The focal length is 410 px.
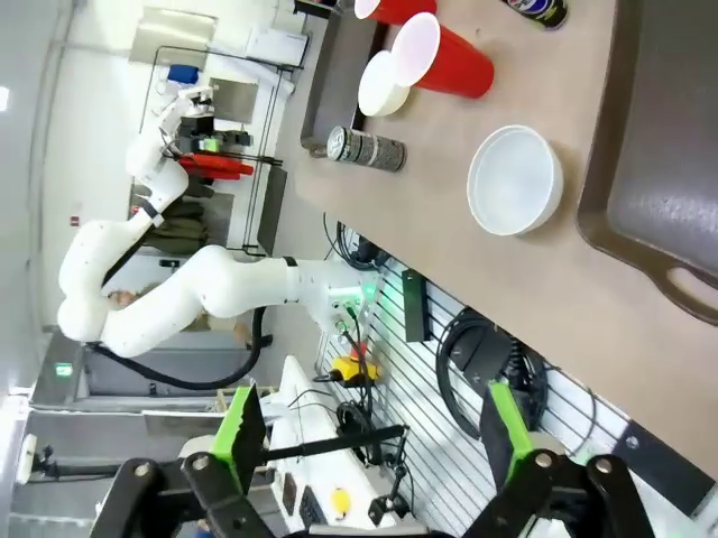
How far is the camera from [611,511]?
68 millimetres

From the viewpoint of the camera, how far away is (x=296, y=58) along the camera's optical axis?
11.387 ft

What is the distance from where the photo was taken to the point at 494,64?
1.489 feet

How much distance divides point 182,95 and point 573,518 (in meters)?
0.948

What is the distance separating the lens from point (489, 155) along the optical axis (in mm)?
418

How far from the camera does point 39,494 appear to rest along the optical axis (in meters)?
2.079

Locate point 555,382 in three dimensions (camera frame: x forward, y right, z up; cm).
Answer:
(52.7, 28.2, -15.2)

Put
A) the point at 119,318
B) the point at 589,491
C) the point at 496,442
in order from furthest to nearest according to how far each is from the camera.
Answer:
the point at 119,318 > the point at 496,442 > the point at 589,491

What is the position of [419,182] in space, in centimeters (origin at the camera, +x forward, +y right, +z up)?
(59.1, 8.7, 14.3)

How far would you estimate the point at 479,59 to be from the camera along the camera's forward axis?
433 millimetres

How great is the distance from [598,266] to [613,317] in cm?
5.1

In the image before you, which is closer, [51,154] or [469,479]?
[469,479]

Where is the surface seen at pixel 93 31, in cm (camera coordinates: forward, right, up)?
(268.1, -246.9, 227.8)

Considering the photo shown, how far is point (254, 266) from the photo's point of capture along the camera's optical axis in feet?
2.981

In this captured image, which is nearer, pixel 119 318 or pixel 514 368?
pixel 514 368

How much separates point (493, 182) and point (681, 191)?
213 millimetres

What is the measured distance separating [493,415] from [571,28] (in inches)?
17.13

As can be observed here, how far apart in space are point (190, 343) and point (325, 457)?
3821 millimetres

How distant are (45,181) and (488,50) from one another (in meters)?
4.180

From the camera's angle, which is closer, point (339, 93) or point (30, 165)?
point (339, 93)

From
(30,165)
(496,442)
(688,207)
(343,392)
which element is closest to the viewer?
(496,442)

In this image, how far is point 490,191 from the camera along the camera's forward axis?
1.417ft

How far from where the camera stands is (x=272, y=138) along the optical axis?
385.4 centimetres
